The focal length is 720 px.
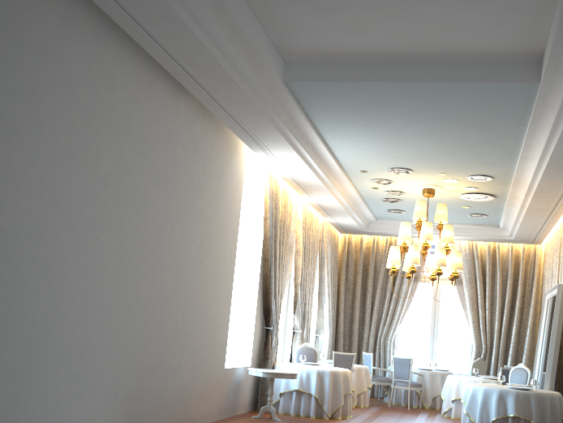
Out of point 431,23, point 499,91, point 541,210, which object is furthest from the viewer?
point 541,210

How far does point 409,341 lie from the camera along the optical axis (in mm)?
24448

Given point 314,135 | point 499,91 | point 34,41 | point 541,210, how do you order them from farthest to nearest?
point 541,210, point 314,135, point 499,91, point 34,41

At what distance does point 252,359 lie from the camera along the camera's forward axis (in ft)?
40.2

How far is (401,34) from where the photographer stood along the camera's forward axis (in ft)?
24.8

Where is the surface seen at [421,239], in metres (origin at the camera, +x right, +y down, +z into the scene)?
(2.50, 0.51, 12.79)

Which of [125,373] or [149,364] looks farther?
[149,364]

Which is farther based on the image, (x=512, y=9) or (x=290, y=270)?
(x=290, y=270)

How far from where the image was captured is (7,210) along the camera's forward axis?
563 cm

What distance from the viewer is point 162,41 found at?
707 cm

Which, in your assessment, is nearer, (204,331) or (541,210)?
(204,331)

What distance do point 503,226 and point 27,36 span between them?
13.0 metres

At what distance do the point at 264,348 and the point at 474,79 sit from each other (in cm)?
648

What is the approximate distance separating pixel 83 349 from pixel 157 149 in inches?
98.5

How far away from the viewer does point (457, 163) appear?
11.6 meters

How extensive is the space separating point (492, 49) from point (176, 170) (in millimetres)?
3874

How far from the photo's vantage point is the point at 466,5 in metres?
6.79

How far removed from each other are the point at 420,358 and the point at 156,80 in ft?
60.4

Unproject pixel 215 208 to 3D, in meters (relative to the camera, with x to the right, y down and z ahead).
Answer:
(-0.93, -0.04, 10.13)

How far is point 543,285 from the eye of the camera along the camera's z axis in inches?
661

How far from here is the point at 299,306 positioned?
581 inches

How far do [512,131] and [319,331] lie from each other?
8.85 meters

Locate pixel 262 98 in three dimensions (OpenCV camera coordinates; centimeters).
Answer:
(-23, -134, 866)
